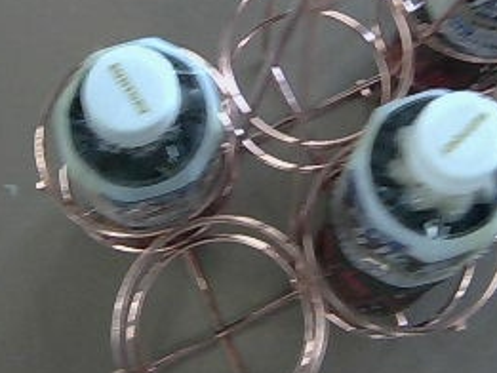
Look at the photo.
* **estimated width of the white cap @ (128, 90):** 0.034 m
* **the white cap @ (128, 90) depth value:** 0.314 m
* **the bottle @ (429, 185) → the white cap @ (128, 90) length:** 0.109 m
